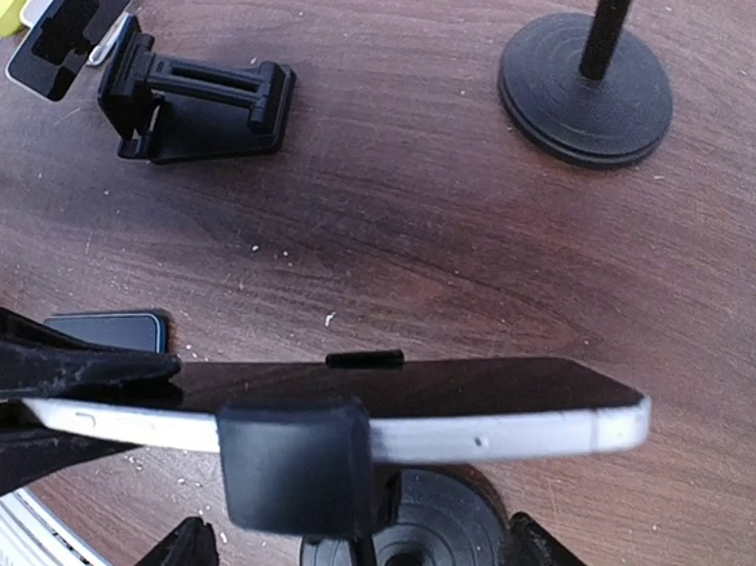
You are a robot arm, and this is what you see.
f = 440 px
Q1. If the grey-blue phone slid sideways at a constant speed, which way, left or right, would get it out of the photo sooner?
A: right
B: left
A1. B

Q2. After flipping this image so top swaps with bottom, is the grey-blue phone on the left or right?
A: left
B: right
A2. A

